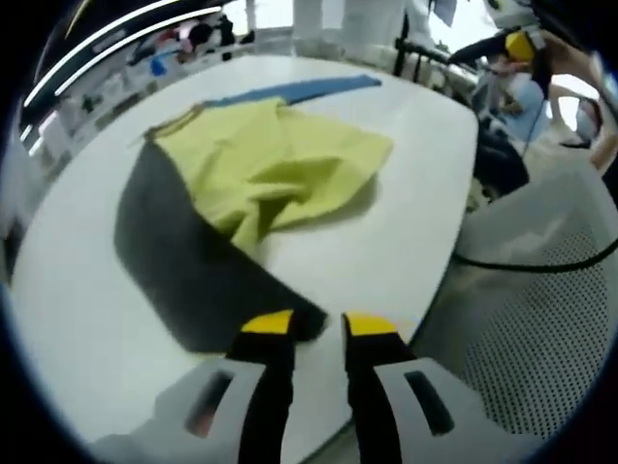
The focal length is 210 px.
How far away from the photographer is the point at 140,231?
154 mm

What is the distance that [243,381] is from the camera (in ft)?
0.166

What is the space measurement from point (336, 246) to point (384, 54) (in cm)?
226.6

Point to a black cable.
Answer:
(515, 267)

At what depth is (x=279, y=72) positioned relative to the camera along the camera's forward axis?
0.486 metres

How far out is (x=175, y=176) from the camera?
171 mm

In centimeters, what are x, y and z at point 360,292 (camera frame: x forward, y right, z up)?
(14.5, 3.8, -4.5)

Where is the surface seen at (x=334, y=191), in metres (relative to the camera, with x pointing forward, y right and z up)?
(0.177, 0.022, 0.035)

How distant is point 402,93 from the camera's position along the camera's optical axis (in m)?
0.389

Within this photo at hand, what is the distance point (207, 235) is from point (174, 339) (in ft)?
0.301

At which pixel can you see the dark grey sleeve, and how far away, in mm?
(178, 256), 130 mm

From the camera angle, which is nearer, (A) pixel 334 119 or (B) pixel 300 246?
(B) pixel 300 246

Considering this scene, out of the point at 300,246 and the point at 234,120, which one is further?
the point at 234,120

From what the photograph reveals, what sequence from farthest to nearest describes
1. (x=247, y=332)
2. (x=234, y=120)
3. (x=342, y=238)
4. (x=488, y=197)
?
(x=488, y=197) → (x=234, y=120) → (x=342, y=238) → (x=247, y=332)

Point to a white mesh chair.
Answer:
[528, 329]

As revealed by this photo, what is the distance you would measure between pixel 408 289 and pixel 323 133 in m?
0.216

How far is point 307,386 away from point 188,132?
38.2cm

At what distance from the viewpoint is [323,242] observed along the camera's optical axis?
16.9 centimetres

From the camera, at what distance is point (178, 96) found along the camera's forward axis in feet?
1.505

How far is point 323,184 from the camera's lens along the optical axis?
182 mm
